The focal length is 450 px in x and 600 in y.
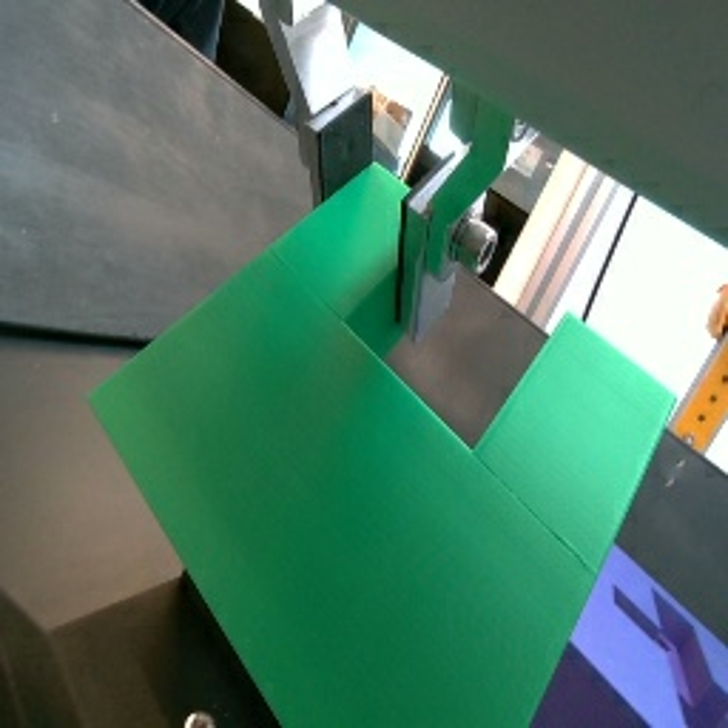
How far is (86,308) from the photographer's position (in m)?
0.267

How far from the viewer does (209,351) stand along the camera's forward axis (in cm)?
11.1

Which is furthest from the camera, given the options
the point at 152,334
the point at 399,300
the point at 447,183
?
the point at 152,334

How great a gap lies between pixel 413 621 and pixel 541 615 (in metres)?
0.025

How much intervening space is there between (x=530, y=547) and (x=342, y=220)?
0.085 meters

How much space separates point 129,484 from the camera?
210mm

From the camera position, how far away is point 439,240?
11.6 centimetres

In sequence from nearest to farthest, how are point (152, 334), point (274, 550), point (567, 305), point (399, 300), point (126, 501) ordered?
1. point (274, 550)
2. point (399, 300)
3. point (126, 501)
4. point (152, 334)
5. point (567, 305)

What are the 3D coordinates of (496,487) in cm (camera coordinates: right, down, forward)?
(3.0, 2.0, 9.6)

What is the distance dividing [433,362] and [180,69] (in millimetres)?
369

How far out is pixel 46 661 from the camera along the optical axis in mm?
129

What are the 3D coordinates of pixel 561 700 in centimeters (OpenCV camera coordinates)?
(10.3, 12.7, 22.0)

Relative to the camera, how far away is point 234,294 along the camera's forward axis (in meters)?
0.119

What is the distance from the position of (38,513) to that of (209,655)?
0.262ft

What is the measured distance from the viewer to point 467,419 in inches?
21.69

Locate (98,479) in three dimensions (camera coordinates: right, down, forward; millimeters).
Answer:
(-118, 40, 202)

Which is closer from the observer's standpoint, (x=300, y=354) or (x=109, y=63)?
(x=300, y=354)

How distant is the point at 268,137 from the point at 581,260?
420 millimetres

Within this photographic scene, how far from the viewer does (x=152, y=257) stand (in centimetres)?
31.4

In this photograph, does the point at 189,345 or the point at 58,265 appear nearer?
the point at 189,345

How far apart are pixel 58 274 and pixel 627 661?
359 mm

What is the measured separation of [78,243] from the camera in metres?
0.270

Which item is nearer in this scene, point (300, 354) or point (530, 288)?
point (300, 354)
